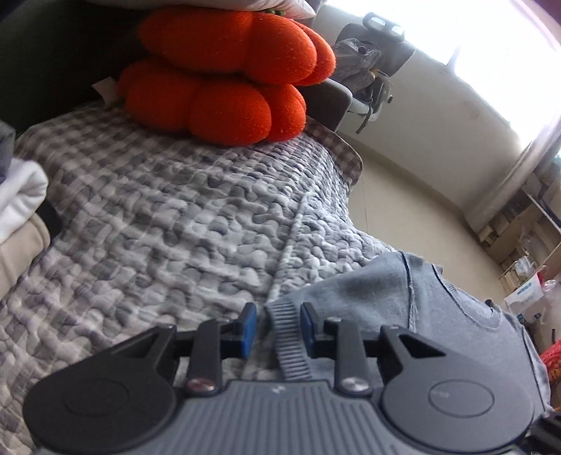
The checked quilt at pixel <158, 210> sits 238 mm from the camera.
Going straight from the point at <254, 34> to the checked quilt at pixel <158, 210> covers 281 mm.
The camera's distance to the point at <126, 204> comes out to 227 mm.
Seen from the camera, the point at <459, 212> lies at a depth of 2097 mm.
Seen from the camera, the point at <208, 206> lies at a depth of 267 mm.
How much farther the point at <482, 259> is than the point at <254, 34> from the camera: 1418 mm.
The depth of the point at <397, 243> is 1243 mm.
